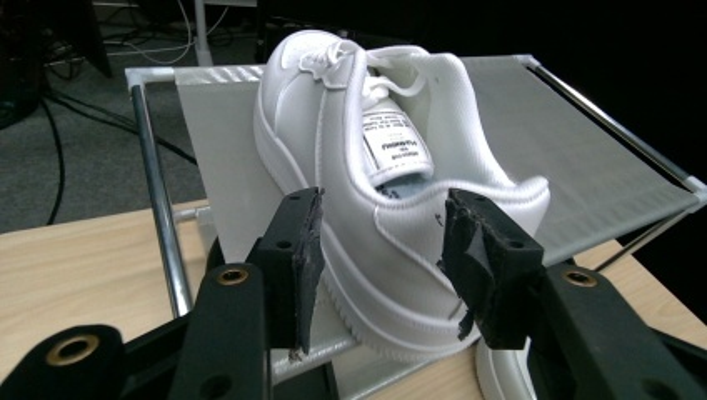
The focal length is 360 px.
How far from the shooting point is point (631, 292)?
502 millimetres

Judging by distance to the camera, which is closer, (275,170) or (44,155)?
(275,170)

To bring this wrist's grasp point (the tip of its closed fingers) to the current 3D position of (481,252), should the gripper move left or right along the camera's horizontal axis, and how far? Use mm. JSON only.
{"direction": "right", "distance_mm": 20}

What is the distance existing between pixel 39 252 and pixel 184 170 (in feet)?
3.216

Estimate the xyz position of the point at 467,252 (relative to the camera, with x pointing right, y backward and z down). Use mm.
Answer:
(29, -90, 13)

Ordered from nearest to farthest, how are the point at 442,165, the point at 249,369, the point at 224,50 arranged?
the point at 249,369 → the point at 442,165 → the point at 224,50

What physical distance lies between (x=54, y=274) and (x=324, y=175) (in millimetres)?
344

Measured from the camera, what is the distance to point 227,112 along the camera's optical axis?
28.4 cm

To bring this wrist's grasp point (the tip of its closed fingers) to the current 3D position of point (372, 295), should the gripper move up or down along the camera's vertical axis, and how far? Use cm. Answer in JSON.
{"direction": "down", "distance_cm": 3.6}

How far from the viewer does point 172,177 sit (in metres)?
1.260

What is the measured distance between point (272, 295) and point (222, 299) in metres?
0.013

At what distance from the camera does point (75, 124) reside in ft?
4.340

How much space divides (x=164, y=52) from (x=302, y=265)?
200.5 cm

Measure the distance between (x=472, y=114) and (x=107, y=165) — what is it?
54.44 inches

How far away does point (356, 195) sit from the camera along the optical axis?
154 millimetres

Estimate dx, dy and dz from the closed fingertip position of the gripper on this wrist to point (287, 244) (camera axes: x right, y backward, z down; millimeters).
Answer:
(-25, 34, 3)

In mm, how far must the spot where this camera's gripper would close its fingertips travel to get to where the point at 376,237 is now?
39

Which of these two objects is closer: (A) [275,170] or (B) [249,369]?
(B) [249,369]

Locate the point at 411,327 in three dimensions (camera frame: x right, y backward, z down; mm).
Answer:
(26, -160, 57)

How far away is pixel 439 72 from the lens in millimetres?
190

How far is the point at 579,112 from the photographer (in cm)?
41.5

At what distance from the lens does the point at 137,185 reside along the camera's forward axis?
3.944ft

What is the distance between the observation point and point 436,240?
14.2cm

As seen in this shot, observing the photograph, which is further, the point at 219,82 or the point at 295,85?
the point at 219,82

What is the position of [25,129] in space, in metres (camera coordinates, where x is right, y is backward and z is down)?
(-1.148, -1.263, -0.247)

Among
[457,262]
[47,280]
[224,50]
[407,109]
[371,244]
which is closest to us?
[457,262]

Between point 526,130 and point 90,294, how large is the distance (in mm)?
461
